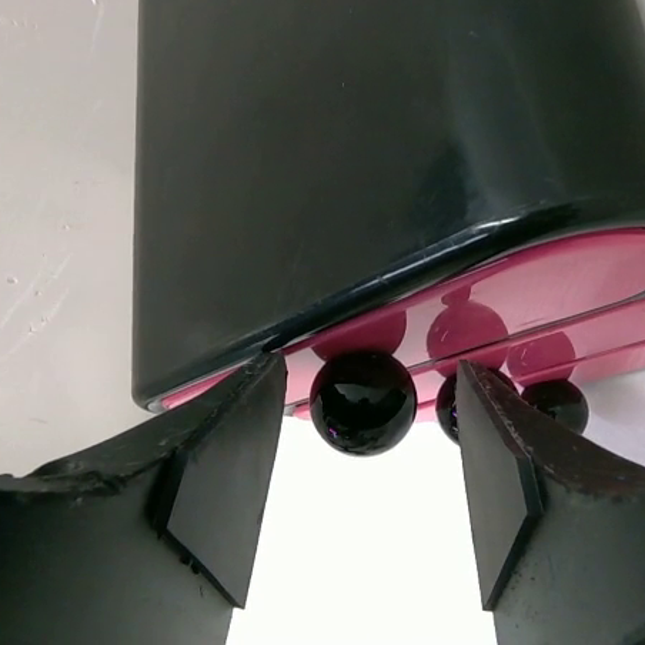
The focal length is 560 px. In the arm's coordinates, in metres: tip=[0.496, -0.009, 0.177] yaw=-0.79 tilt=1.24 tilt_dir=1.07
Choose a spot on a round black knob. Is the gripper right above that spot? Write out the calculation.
Round black knob: pixel (363, 391)
Where the gripper would land: (381, 372)
Offset right in the image: about -0.005 m
Offset up in the image: about -0.005 m
Image right, in the arm's axes = (cos(yaw), sin(yaw)) = (cos(-0.79), sin(-0.79)) = (0.704, -0.710)
Image up, in the arm's axes = (-sin(yaw), cos(yaw)) = (0.710, 0.704)
Move = offset right * image right + offset up * image up = -0.005 * (0.704, -0.710) + (-0.005) * (0.710, 0.704) = (-0.007, 0.000) m
New position = tip + move = (0.496, -0.009) + (-0.007, 0.000) = (0.489, -0.009) m
Distance to move = sqrt((-0.007)^2 + 0.000^2) = 0.007 m
Lined up (within 0.02 m)? 0.007 < 0.02, so yes
